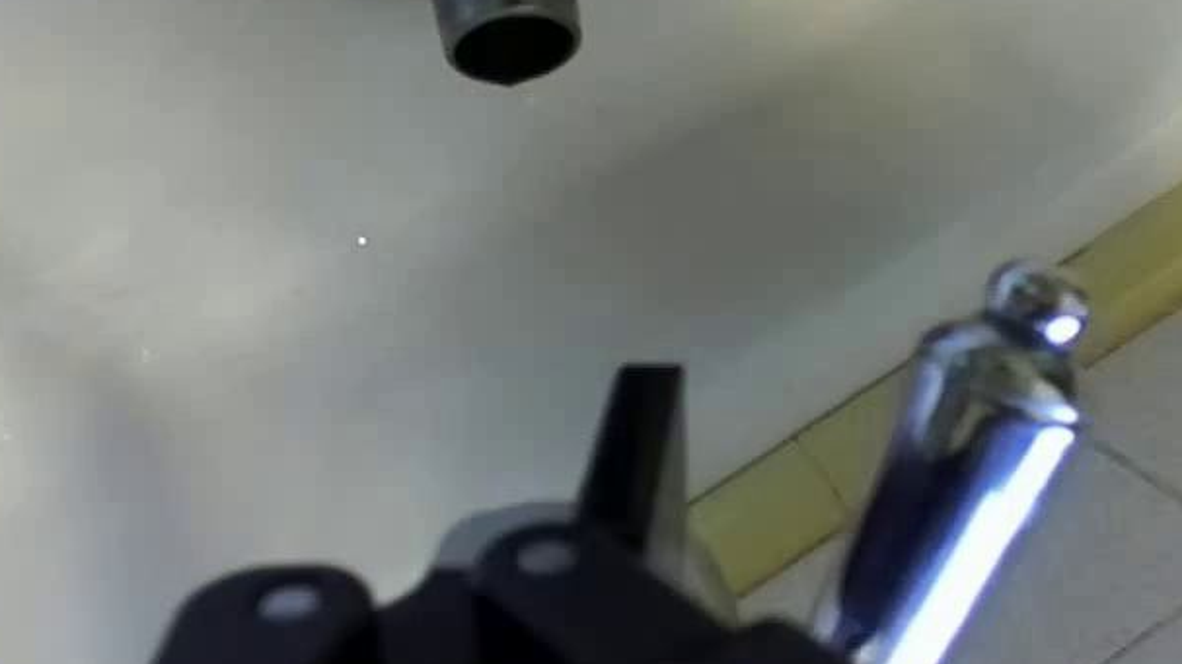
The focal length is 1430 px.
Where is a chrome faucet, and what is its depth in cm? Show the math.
Location: (986, 431)
Edges: (886, 453), (1036, 508)
Size in pixels = sqrt((1036 - 886)**2 + (508 - 453)**2) = 160 px
Real size ~ 1.7 cm
Depth = focal length * real size / size in pixels = 1430 * 1.7 / 160 = 15.2 cm
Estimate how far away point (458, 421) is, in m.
0.484
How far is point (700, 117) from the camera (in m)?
0.499
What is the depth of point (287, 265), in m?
0.464
